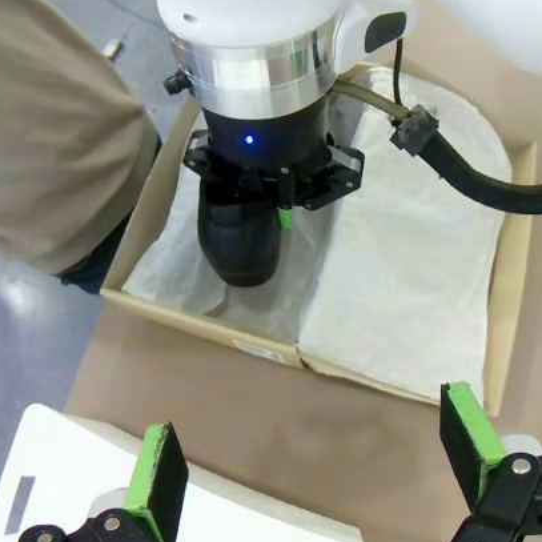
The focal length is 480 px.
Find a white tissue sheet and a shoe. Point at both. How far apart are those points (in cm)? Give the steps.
White tissue sheet: pixel (396, 314), depth: about 45.4 cm
Shoe: pixel (239, 228), depth: about 36.4 cm
Difference across the image: about 16.4 cm
Depth difference = 45.4 - 36.4 = 9.0 cm
Straight-line distance = sqrt(difference across the image^2 + depth difference^2) = sqrt(16.4^2 + 9.0^2) = 18.7 cm
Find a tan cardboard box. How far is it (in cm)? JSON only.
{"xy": [147, 224], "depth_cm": 52.1}
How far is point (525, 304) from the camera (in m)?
0.507
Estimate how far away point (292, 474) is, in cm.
48.7
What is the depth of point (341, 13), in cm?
21.1
